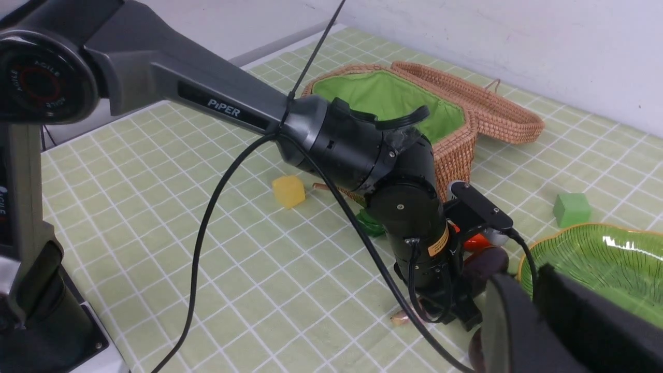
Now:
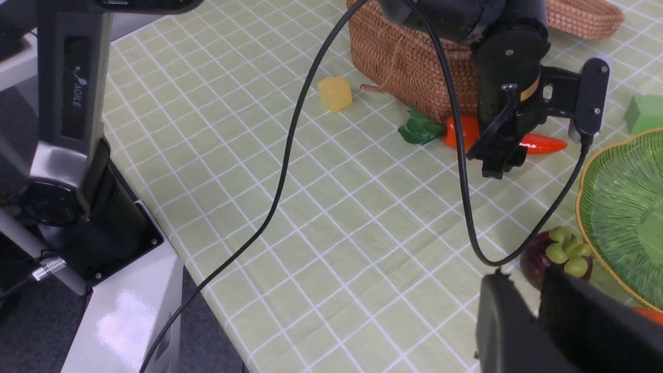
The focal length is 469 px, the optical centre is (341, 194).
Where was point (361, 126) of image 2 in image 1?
[314, 222]
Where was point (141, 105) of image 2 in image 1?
[93, 204]
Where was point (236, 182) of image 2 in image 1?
[188, 280]
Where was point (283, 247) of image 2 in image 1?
[235, 348]
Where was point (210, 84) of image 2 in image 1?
[165, 182]
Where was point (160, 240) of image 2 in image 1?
[105, 344]
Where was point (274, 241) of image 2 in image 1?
[225, 342]
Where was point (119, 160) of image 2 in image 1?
[68, 260]
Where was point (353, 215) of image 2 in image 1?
[307, 311]
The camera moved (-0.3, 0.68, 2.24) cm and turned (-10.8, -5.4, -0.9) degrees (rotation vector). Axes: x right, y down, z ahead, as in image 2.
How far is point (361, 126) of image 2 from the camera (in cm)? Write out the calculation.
Match in image 1: (314, 222)
Lens distortion: small
Corrected for the turn = (314, 222) rotated by (10.8, 5.4, 0.9) degrees = (359, 133)
Shift in y = 133 - 126 = 7 px, too small to triangulate
Depth ≈ 65.5 cm
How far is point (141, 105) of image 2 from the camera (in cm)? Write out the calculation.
Match in image 1: (93, 204)
Lens distortion: small
Corrected for the turn = (93, 204) rotated by (10.8, 5.4, 0.9) degrees = (145, 113)
Shift in y = 113 - 105 = 8 px, too small to triangulate
Depth ≈ 74.6 cm
